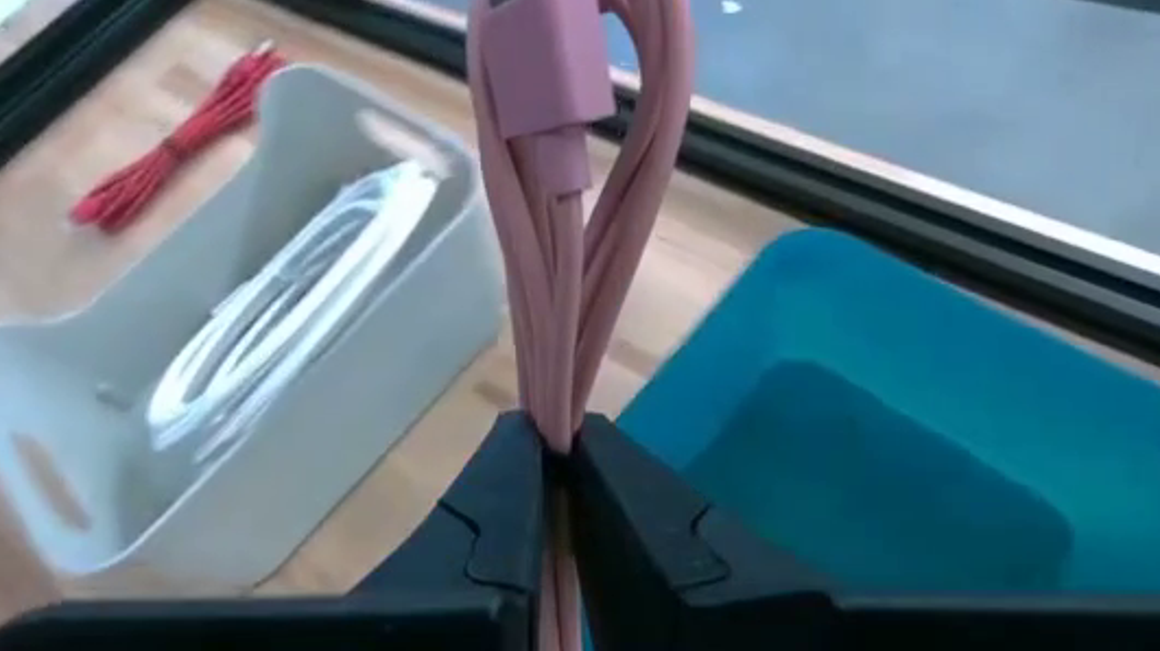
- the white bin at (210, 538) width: 192 millimetres
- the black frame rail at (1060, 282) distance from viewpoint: 245 millimetres
